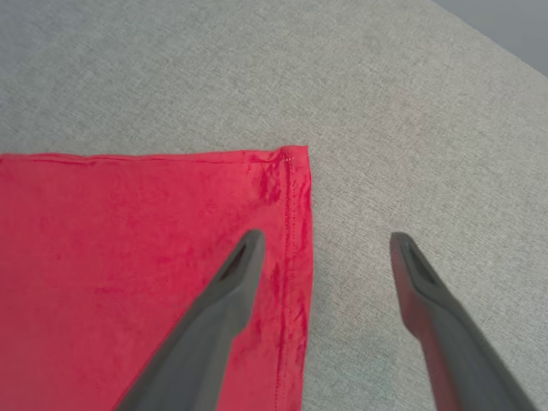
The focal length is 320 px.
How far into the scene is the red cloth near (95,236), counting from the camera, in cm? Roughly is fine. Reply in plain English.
Somewhere near 21 centimetres.
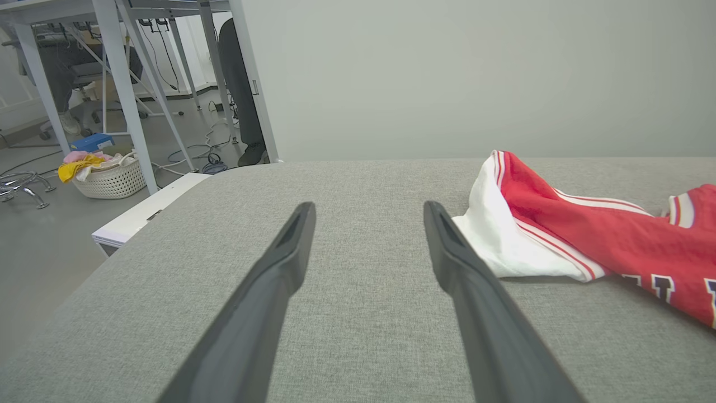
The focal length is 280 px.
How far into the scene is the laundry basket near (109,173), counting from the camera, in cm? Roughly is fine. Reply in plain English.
Somewhere near 105 centimetres.
